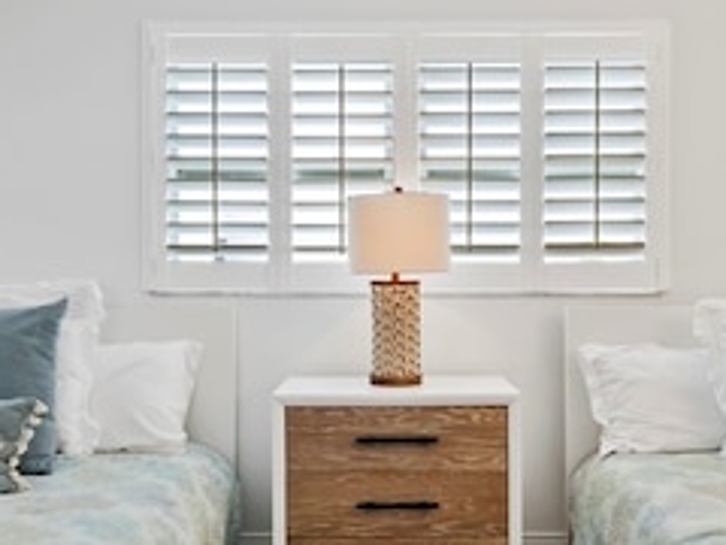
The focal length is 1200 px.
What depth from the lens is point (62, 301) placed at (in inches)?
140

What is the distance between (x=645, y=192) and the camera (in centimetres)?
409

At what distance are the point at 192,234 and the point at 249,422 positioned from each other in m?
0.67

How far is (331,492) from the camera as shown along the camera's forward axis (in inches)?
141

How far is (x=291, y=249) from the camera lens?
4149mm

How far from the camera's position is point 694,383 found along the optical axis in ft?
12.1

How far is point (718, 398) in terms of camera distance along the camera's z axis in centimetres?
356

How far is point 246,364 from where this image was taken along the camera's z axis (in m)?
4.15

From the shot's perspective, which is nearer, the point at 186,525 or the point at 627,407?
the point at 186,525

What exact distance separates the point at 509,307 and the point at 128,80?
5.03 ft

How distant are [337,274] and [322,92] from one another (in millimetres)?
626

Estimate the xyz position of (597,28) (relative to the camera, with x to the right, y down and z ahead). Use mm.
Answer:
(804, -834, 4085)

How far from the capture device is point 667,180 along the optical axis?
13.4 feet

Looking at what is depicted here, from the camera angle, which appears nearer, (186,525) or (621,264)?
(186,525)

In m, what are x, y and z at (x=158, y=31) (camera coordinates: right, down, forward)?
(-0.70, -0.83, 4.16)

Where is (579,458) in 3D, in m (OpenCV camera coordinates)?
(0.73, 0.62, 4.02)

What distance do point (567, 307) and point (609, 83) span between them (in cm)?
78

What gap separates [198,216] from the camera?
13.7 feet

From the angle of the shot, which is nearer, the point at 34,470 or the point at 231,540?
the point at 34,470

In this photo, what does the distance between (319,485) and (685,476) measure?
1.06 meters

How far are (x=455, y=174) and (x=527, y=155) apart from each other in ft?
0.84
